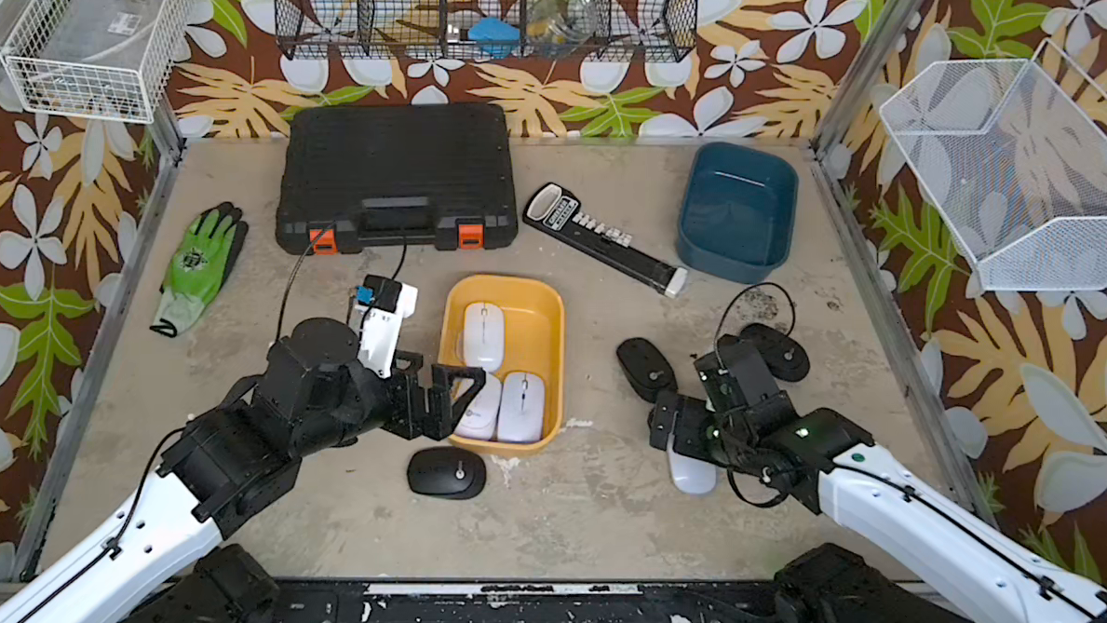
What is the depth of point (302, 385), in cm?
52.6
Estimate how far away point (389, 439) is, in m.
0.898
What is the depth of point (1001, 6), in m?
0.858
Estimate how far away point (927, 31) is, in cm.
100.7
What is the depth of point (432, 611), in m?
0.772
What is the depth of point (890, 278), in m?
1.089
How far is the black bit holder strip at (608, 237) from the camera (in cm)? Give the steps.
Actual size ≈ 27.2 cm
Endpoints: (530, 198), (686, 276)
Apparent size = sqrt((686 - 530)^2 + (276 - 198)^2) = 174 px
Focal length ≈ 680 px
Distance = focal length * actual size / apparent size = 680 * 27.2 / 174 = 106.3 cm
